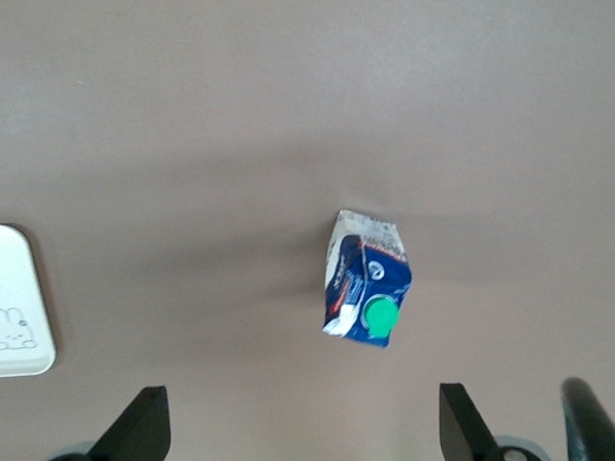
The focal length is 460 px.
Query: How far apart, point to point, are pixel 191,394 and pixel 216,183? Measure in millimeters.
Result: approx. 315 mm
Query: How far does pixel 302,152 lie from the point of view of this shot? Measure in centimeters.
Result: approx. 57.1 cm
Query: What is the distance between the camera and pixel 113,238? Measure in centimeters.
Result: approx. 61.7 cm
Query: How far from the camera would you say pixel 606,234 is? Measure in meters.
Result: approx. 0.575 m
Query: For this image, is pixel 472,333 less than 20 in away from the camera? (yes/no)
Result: no
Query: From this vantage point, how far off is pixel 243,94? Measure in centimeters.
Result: approx. 55.6 cm
